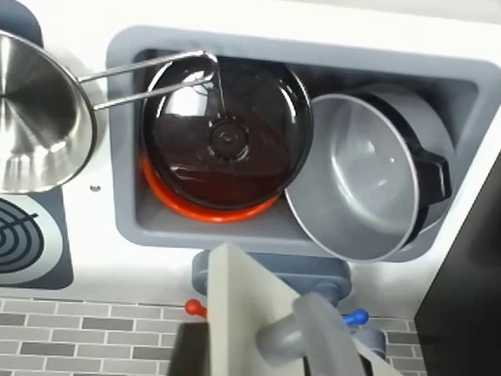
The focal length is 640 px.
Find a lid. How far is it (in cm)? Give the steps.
Pixel: (227, 133)
Opposite edges: (160, 178), (306, 93)
Size in pixels = sqrt((306 - 160)^2 + (178 - 93)^2) = 169 px
True size: about 12.0 cm
Distance = focal length * true size / size in pixels = 640 * 12.0 / 169 = 45.4 cm
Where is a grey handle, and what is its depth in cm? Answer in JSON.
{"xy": [196, 52], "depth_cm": 36.7}
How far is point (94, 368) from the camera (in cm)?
51.2
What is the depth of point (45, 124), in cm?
40.9
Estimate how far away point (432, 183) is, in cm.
40.9
